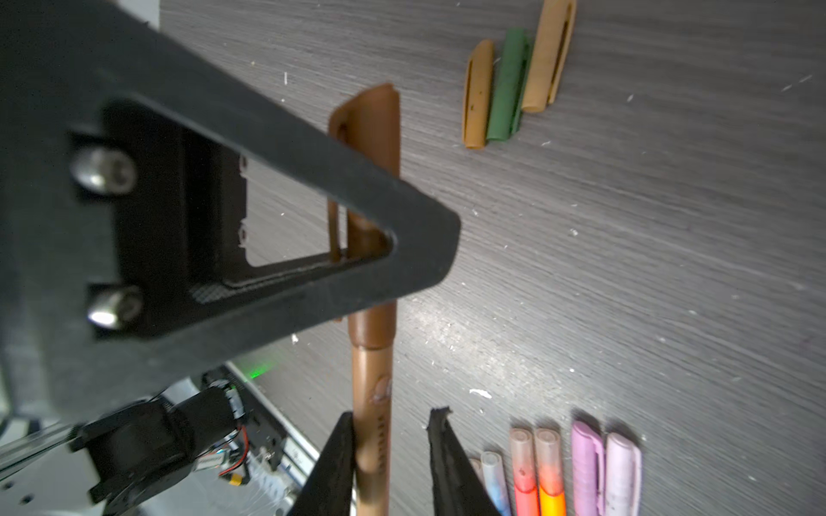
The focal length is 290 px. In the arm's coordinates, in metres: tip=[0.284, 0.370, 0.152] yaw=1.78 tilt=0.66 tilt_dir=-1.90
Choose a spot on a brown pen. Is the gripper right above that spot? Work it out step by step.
Brown pen: pixel (365, 124)
Going straight down, the gripper lands at: (392, 425)
Gap right in the picture ≈ 0.005 m, ignoring height (the point only appears left of the landing spot because of the viewpoint)
Gap up in the picture ≈ 0.082 m
Picture right, in the arm's axes = (cos(yaw), sin(yaw)) = (cos(1.78), sin(1.78)) = (-0.208, 0.978)
Picture up, in the arm's axes = (-sin(yaw), cos(yaw)) = (-0.978, -0.208)
Move = gap right · picture right + gap up · picture up = 0.005 · (-0.208, 0.978) + 0.082 · (-0.978, -0.208) = (-0.081, -0.012) m
Goal = tip + move = (0.284, 0.370) + (-0.081, -0.012) = (0.203, 0.358) m
Distance to move = √((-0.081)² + (-0.012)²) = 0.082 m
Lined up (within 0.02 m)? 0.082 ≥ 0.02, so no
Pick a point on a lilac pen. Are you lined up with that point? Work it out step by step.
Lilac pen: pixel (586, 443)
Going straight down, the gripper lands at: (392, 425)
Gap right in the picture ≈ 0.058 m
Gap up in the picture ≈ -0.068 m
Picture right, in the arm's axes = (cos(yaw), sin(yaw)) = (cos(1.78), sin(1.78)) = (-0.208, 0.978)
Picture up, in the arm's axes = (-sin(yaw), cos(yaw)) = (-0.978, -0.208)
Move = gap right · picture right + gap up · picture up = 0.058 · (-0.208, 0.978) + (-0.068) · (-0.978, -0.208) = (0.054, 0.071) m
Goal = tip + move = (0.284, 0.370) + (0.054, 0.071) = (0.338, 0.441) m
Distance to move = √(0.054² + 0.071²) = 0.089 m
Lined up (within 0.02 m)? 0.089 ≥ 0.02, so no
